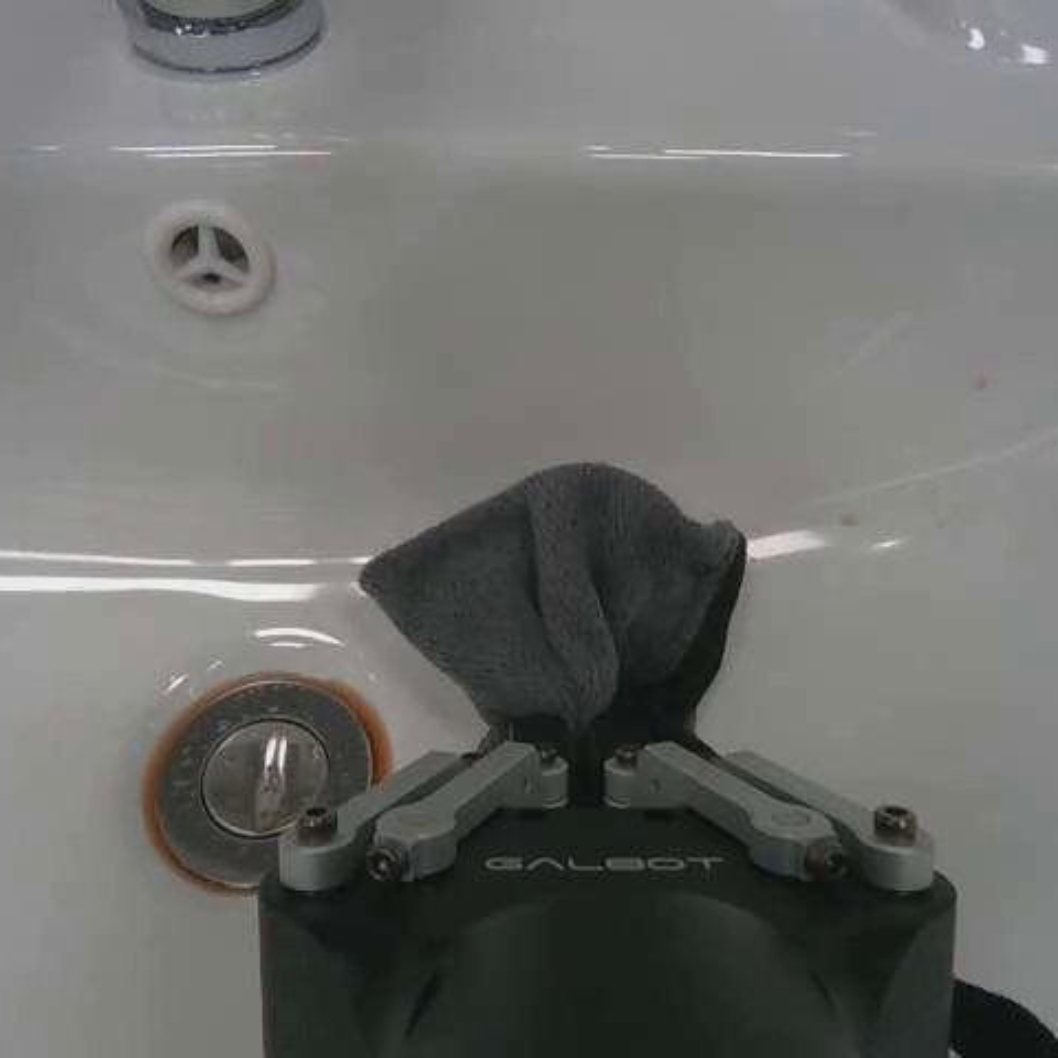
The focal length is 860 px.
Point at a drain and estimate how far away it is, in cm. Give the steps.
Position in the image: (212, 263)
Opposite edges: (172, 295), (246, 222)
Apparent size = √((246 − 172)² + (295 − 222)²) = 104 px
Actual size ≈ 2.4 cm
Depth = focal length × actual size ÷ apparent size = 860 × 2.4 ÷ 104 = 19.8 cm
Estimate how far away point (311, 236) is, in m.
0.192
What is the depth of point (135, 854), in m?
0.243
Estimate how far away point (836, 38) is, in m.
0.211
